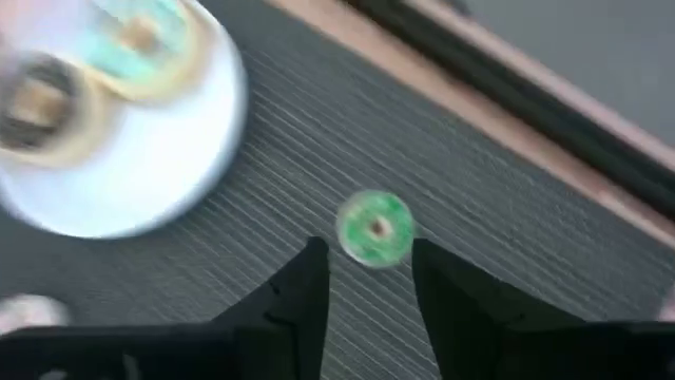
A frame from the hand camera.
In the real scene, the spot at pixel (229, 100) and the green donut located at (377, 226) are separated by 14.3 cm, point to point.
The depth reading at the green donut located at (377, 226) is 22.4 cm.
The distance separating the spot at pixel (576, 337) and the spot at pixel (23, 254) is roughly 33.4 cm.
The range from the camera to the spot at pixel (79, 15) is 26.2 cm.
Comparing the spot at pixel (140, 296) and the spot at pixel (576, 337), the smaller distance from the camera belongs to the spot at pixel (576, 337).
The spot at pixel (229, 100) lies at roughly 25.4 cm from the camera.
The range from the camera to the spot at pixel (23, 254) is 24.8 cm.
